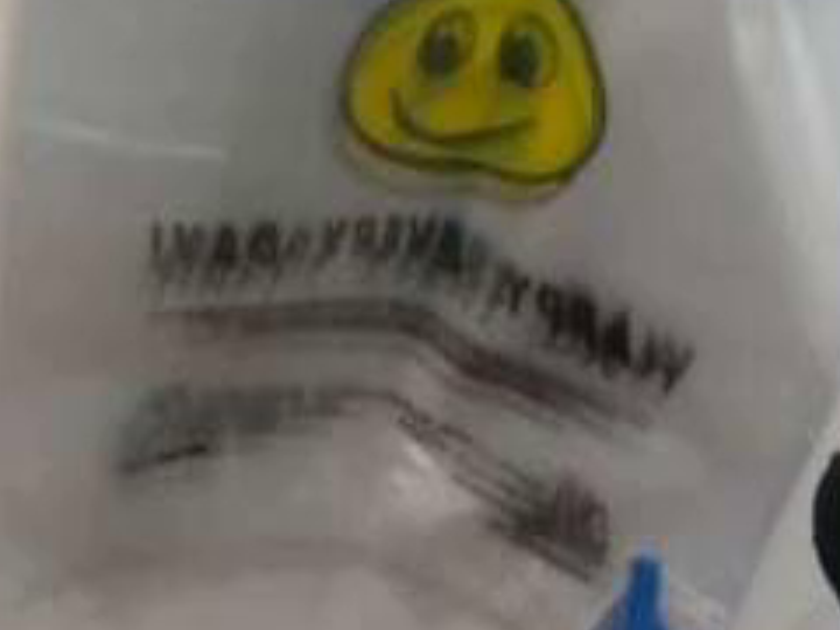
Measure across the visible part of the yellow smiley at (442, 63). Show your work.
Physical span ~ 9.0 cm
Opposite edges: (352, 49), (601, 89)
Apparent span = sqrt((601 - 352)**2 + (89 - 49)**2) = 252 px
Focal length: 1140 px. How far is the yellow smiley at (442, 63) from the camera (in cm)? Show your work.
Distance = focal length * physical span / apparent span = 1140 * 9.0 / 252 = 40.7 cm
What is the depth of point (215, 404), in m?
0.437
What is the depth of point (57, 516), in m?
0.429
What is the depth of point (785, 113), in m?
0.377
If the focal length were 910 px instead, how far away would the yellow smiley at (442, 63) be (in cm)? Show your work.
Distance = focal length * physical span / apparent span = 910 * 9.0 / 252 = 32.5 cm
